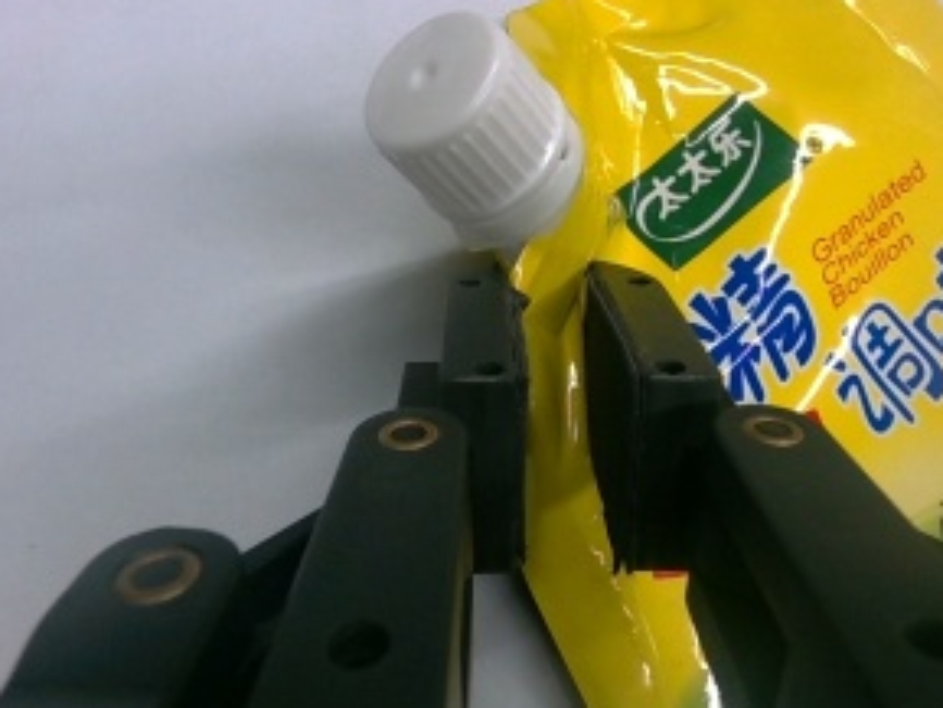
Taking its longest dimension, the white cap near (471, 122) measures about 0.03 meters.
